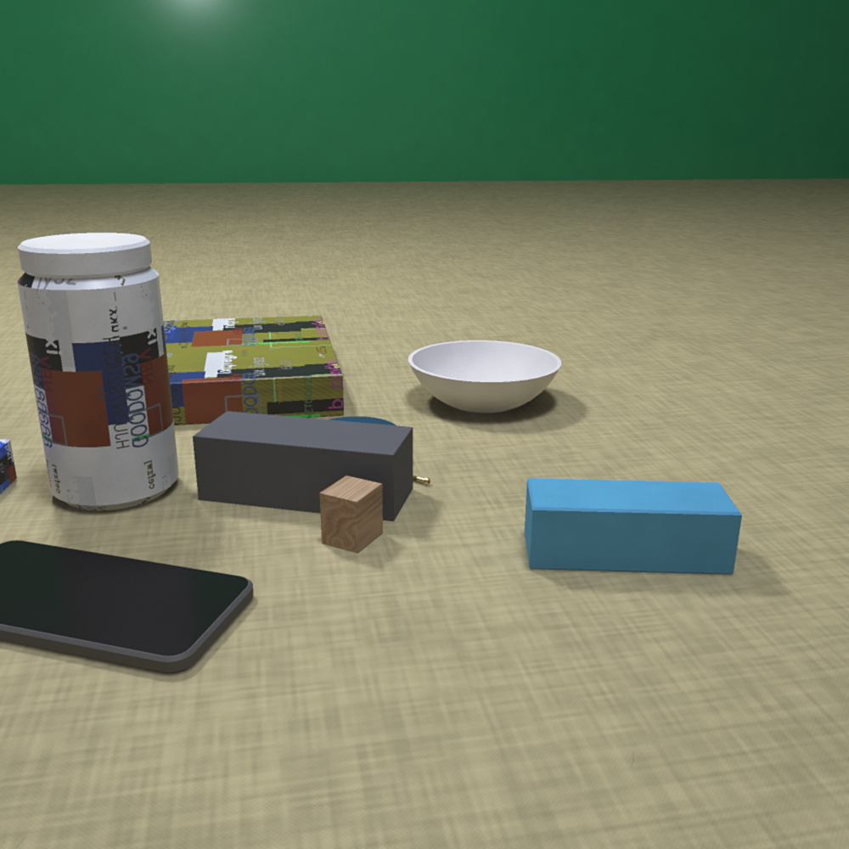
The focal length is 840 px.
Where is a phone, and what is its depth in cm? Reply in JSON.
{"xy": [115, 605], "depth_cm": 37.2}
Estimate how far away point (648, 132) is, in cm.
302.1
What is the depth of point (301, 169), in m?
2.835
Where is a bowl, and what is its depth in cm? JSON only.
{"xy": [486, 368], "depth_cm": 70.4}
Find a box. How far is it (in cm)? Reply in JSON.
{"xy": [252, 368], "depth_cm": 63.5}
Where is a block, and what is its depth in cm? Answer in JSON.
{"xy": [299, 460], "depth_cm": 47.0}
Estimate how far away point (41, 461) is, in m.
0.547
